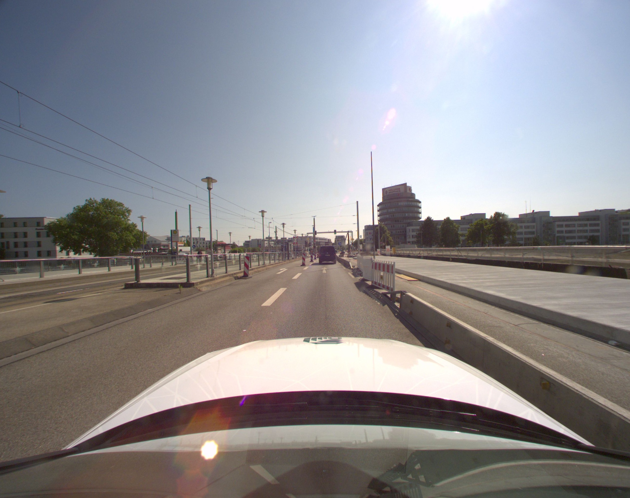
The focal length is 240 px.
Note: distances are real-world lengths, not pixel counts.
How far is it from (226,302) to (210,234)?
4977 millimetres

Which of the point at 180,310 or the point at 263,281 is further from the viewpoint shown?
the point at 263,281

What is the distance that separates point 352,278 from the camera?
39.1 ft

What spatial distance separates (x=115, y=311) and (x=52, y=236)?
331ft

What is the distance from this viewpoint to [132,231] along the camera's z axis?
69.3 meters

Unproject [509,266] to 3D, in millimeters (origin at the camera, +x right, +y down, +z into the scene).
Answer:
(10616, 1062, 13173)

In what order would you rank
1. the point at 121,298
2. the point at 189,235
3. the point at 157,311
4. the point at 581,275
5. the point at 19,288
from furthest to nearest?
the point at 189,235, the point at 19,288, the point at 581,275, the point at 121,298, the point at 157,311

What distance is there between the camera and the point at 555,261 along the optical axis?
11.0m

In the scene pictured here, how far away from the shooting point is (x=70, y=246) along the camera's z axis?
63.7 meters

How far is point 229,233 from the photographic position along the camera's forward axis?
38.5 metres

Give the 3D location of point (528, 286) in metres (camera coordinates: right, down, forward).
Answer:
(6.54, 1.20, 7.37)

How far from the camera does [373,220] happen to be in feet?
87.0

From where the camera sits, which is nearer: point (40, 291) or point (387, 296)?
point (387, 296)

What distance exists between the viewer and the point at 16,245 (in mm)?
71083

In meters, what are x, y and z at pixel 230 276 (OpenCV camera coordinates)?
(-4.55, 1.48, 12.08)

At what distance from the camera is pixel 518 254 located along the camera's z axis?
42.9 ft

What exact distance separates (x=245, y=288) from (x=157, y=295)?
117 inches

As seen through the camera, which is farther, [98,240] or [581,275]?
[98,240]

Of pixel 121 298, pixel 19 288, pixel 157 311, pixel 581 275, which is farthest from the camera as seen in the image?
pixel 19 288

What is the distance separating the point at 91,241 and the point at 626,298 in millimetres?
104155

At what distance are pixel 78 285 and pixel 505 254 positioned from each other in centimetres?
2198

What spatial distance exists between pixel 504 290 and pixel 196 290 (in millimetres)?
10184

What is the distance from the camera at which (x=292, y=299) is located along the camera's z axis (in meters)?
7.20
